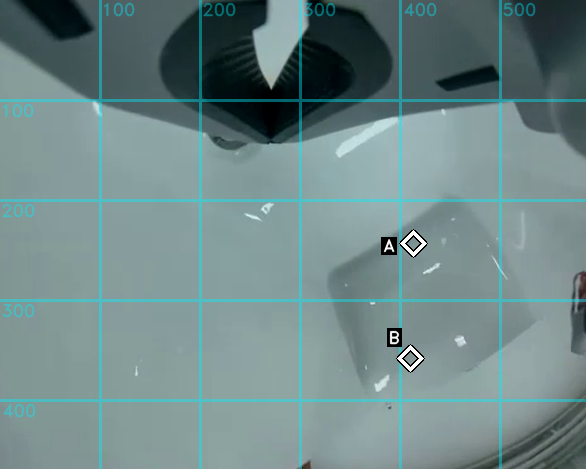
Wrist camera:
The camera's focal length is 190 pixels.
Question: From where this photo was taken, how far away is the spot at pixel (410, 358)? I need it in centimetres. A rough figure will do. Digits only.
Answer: 42

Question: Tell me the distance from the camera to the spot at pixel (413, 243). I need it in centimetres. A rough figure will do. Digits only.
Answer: 46

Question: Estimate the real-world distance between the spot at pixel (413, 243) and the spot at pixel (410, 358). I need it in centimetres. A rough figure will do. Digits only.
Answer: 31

